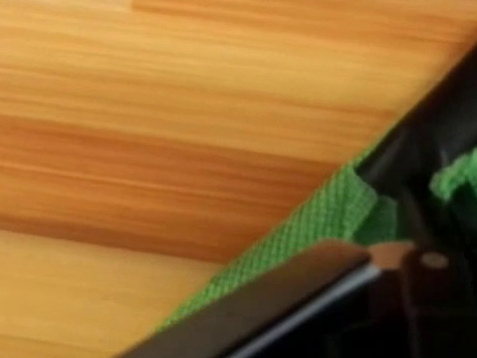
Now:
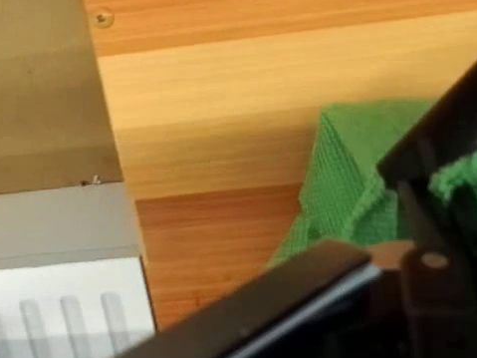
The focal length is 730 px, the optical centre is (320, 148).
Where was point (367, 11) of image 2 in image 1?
[113, 230]
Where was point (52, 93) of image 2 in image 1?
out of view
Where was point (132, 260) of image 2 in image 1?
out of view
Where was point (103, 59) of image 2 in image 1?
out of view
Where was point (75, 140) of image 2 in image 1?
out of view
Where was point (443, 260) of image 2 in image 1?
on the gripper
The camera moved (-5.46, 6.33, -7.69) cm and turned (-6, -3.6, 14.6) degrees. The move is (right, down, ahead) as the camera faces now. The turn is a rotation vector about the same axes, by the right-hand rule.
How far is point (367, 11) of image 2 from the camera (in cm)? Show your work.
In image 1: (113, 230)
Lens distortion: small
Corrected for the turn = (113, 230) rotated by (6, 3.6, -14.6) degrees = (180, 196)
Shift in x = 180 - 367 = -187 px
Pixels from centre = 180 - 320 = -140 px
Depth = (focal length × move right - pixels from centre × move ahead) / shift = (730 × (-5.46) - (-140) × (-7.69)) / (-187) = (-3985.8 - 1076.6) / (-187) = -5062.4 / (-187) = 27.1 cm
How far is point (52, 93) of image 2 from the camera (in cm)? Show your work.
In image 1: out of view, so can't triangulate
Depth by eye ≈ 39.2 cm
